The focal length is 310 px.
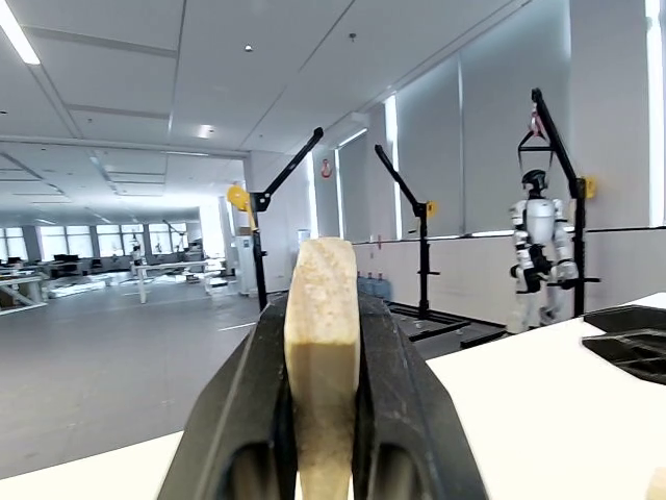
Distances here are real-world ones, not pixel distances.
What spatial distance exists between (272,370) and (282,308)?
0.062 feet

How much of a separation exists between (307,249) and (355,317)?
0.026 meters

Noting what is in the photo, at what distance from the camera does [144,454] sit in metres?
0.388

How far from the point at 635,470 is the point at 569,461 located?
0.059 metres

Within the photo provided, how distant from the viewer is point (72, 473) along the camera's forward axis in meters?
0.356

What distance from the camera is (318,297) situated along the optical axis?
0.217 feet

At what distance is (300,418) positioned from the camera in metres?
0.064

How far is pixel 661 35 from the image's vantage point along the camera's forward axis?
1785mm

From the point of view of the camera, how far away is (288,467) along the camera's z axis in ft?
0.200

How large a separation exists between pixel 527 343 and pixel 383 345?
0.758m

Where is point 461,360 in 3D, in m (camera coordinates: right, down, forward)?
(0.248, 0.171, 0.612)

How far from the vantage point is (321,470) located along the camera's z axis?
7.0cm

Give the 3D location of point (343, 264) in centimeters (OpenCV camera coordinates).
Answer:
(0.2, -0.2, 7.5)

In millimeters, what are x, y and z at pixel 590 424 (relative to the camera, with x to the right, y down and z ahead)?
(328, 193, 401)

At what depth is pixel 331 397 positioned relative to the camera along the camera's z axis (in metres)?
0.062

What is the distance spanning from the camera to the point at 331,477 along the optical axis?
0.233 feet
